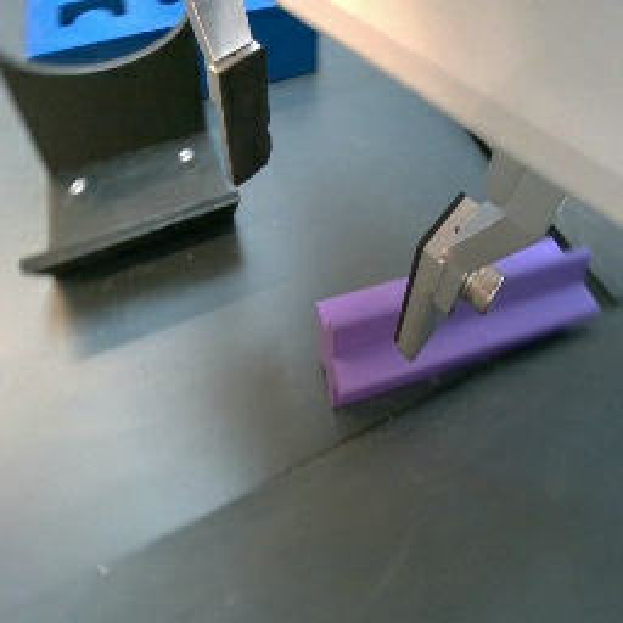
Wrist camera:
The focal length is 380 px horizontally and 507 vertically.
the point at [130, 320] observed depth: 22.8 cm
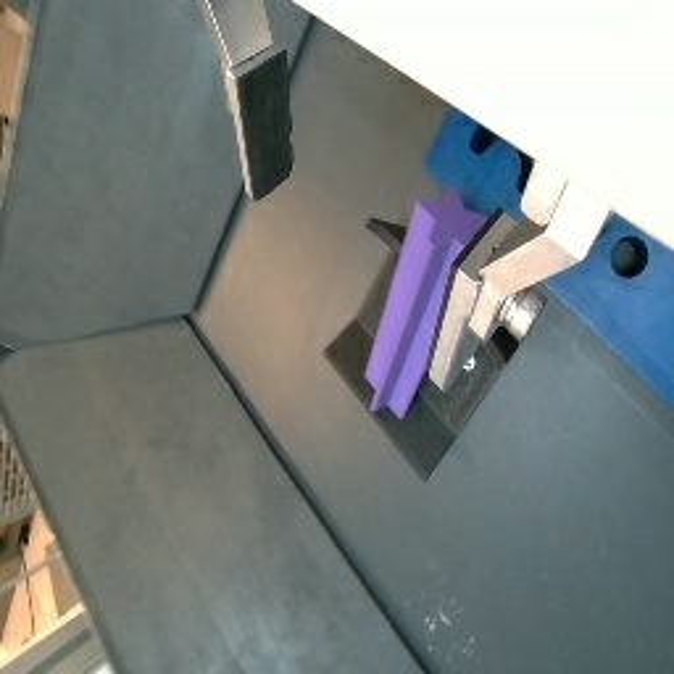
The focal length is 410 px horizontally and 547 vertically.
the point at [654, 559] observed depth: 28.7 cm
